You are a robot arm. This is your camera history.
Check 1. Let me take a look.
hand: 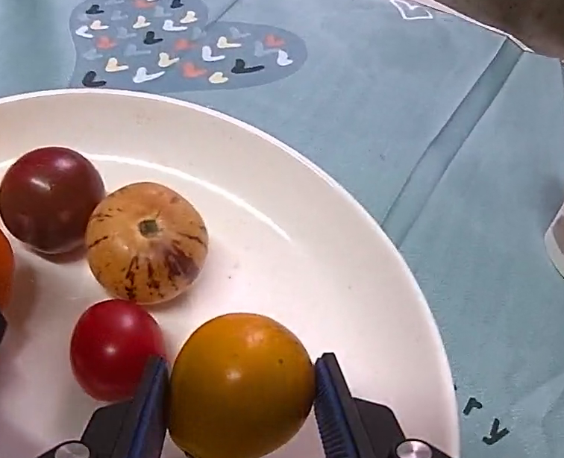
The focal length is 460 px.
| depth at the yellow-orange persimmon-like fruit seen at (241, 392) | 10.3 cm. |
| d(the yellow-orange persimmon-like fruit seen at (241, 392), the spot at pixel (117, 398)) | 4.6 cm. |
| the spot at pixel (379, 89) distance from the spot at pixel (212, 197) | 15.6 cm. |
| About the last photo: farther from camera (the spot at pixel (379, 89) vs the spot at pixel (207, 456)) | The spot at pixel (379, 89). |
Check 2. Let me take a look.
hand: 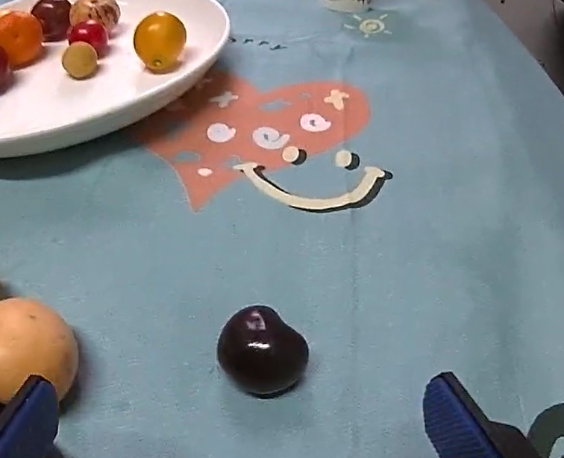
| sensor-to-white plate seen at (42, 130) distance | 20.8 cm. |
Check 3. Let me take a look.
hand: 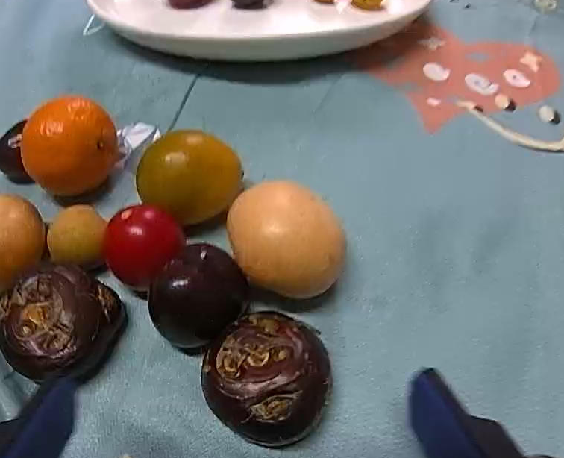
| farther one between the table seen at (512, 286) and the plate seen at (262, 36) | The plate. |
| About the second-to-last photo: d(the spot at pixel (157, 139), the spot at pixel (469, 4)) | 38.7 cm. |
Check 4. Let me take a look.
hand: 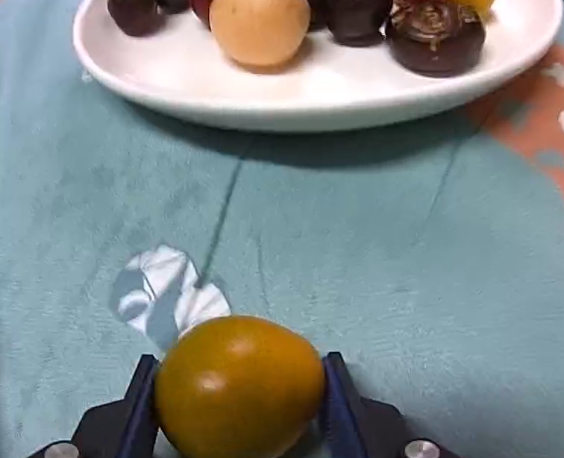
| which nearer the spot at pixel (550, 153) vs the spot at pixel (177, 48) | The spot at pixel (550, 153). |
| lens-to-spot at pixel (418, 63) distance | 17.9 cm. |
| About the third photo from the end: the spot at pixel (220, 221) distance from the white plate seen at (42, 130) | 10.4 cm. |
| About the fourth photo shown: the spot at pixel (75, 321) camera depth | 14.7 cm. |
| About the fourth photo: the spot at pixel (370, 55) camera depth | 19.7 cm. |
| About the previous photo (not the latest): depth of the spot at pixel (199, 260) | 14.7 cm. |
